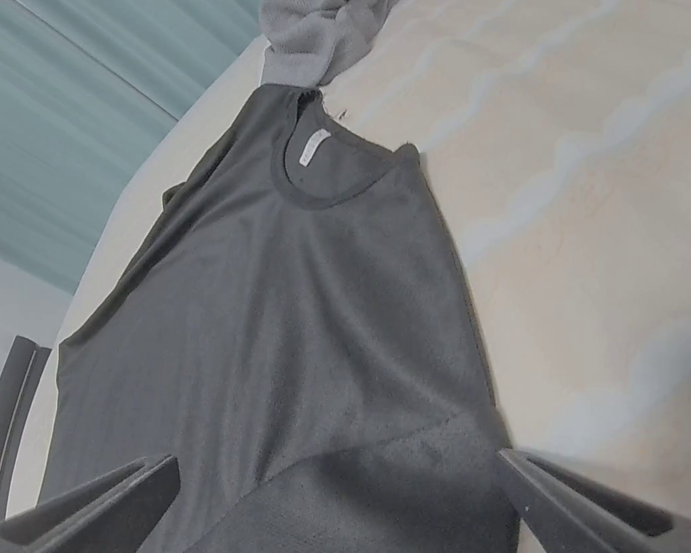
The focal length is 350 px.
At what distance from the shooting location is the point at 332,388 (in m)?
0.136

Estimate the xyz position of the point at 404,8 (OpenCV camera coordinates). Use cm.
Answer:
(6.6, -28.5, 31.3)

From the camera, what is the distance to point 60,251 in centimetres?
188.4

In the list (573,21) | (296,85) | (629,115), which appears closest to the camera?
(629,115)

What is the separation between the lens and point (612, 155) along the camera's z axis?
0.358ft

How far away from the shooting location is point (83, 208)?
1711 millimetres

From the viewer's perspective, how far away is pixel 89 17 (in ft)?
3.393

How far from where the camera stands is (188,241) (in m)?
0.348

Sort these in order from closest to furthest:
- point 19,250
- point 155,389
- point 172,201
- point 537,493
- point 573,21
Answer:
1. point 537,493
2. point 573,21
3. point 155,389
4. point 172,201
5. point 19,250

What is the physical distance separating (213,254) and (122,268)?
0.376 metres

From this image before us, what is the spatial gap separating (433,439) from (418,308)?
0.049 meters

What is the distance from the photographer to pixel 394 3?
338mm

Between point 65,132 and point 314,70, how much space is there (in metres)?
1.822

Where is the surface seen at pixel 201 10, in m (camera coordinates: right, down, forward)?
(-0.582, -1.109, 1.154)

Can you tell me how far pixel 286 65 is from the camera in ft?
1.105

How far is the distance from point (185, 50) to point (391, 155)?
1587mm

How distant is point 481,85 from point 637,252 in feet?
0.433

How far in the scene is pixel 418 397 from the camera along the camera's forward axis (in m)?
0.113

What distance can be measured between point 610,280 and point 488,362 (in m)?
0.047

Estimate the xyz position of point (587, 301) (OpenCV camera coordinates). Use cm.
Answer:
(7.6, 0.7, 9.6)

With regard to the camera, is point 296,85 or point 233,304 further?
point 296,85

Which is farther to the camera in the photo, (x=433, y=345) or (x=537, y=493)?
(x=433, y=345)

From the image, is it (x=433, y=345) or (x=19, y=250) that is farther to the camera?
(x=19, y=250)
